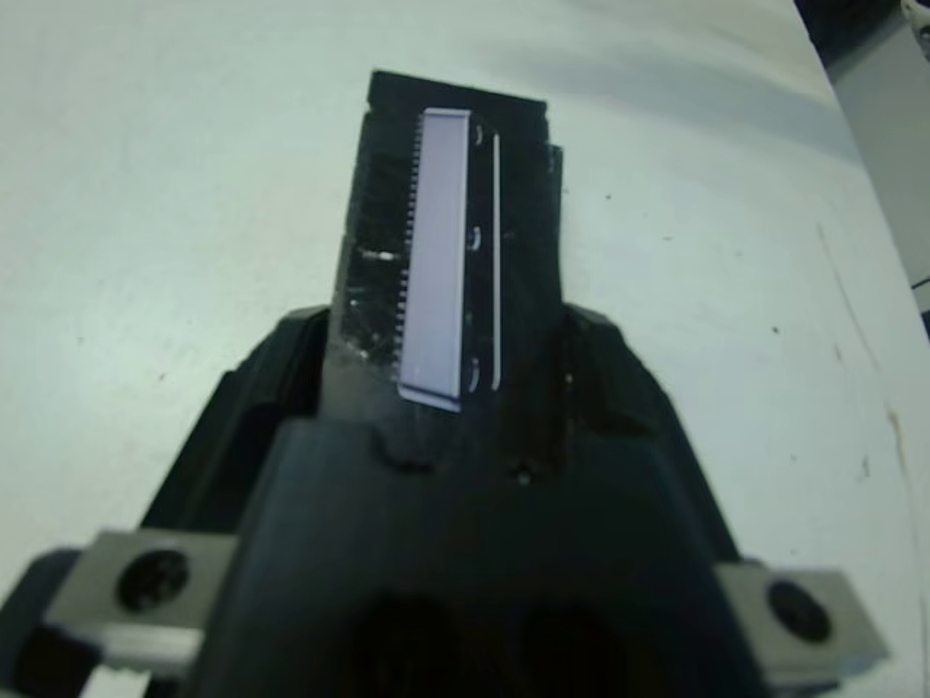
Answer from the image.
i need the depth for the pale label strip located at x=441, y=255
10.9 cm
For my lab report, what is the width of the pale label strip located at x=441, y=255?
1.4 cm
